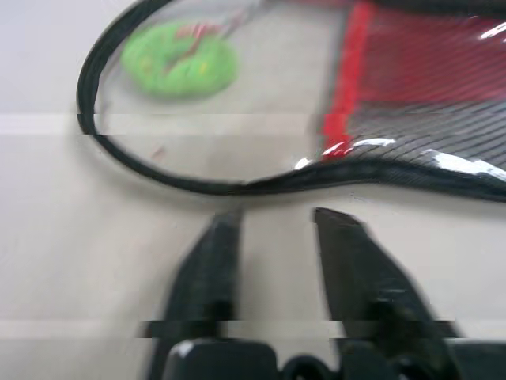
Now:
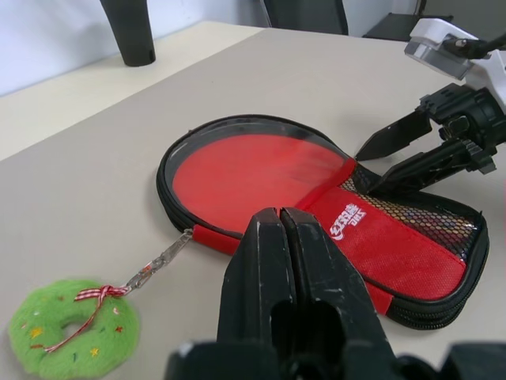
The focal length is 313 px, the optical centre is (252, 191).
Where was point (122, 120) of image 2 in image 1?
out of view
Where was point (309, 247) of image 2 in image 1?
on the gripper
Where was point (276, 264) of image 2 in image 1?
on the gripper
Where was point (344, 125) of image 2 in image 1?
out of view
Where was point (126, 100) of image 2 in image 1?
out of view
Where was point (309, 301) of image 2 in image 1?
on the gripper
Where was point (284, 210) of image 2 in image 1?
on the gripper
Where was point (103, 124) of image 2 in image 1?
out of view
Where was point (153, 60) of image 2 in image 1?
out of view
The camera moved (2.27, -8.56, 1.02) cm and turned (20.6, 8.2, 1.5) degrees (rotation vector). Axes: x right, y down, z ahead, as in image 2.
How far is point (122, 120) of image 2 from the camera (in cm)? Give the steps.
Same point in image 1: out of view, so can't triangulate
Depth ≈ 40.3 cm
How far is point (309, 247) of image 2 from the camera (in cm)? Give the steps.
Same point in image 1: it moves with the camera, so can't triangulate
Depth ≈ 7.0 cm
